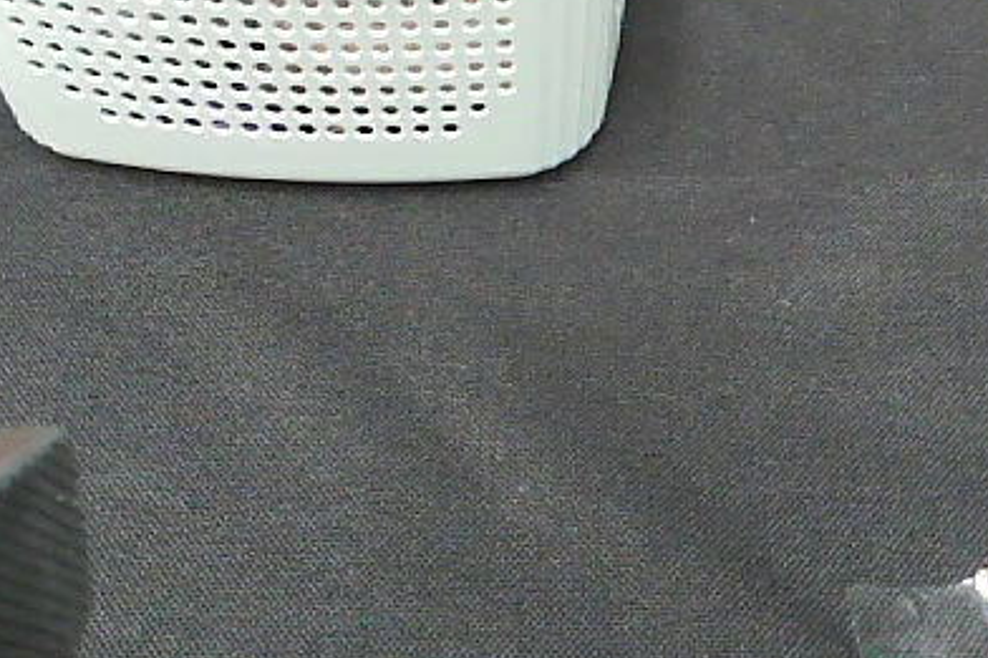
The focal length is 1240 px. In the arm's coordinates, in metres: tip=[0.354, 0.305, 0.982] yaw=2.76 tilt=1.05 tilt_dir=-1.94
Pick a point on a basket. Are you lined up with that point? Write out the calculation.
Basket: pixel (331, 21)
Spot straight below the gripper: below the image
Error right in the image ≈ -0.077 m
Error up in the image ≈ 0.245 m
Image right, in the arm's axes = (cos(yaw), sin(yaw)) = (cos(2.76), sin(2.76)) = (-0.928, 0.372)
Image up, in the arm's axes = (-sin(yaw), cos(yaw)) = (-0.372, -0.928)
Move = error right × image right + error up × image up = -0.077 × (-0.928, 0.372) + 0.245 × (-0.372, -0.928) = (-0.020, -0.256) m
Target = tip + move = (0.354, 0.305) + (-0.020, -0.256) = (0.334, 0.049) m
Distance to move = √((-0.020)² + (-0.256)²) = 0.257 m
Lined up (within 0.02 m)? 0.257 ≥ 0.02, so no
